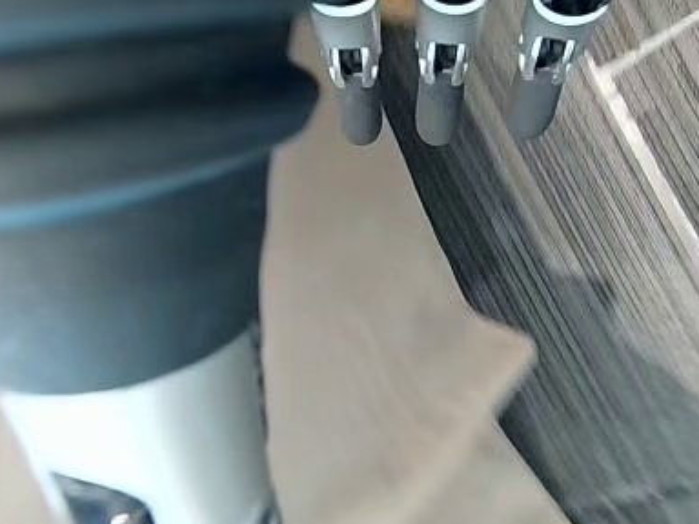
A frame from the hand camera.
Which of the spot at pixel (141, 497) and the spot at pixel (452, 95) is the camera farther from?
the spot at pixel (452, 95)

Which of the spot at pixel (559, 337) and the spot at pixel (226, 255) is the camera farther from?
the spot at pixel (559, 337)

Which of the spot at pixel (397, 266) and the spot at pixel (117, 221) is the camera farther from?
the spot at pixel (397, 266)

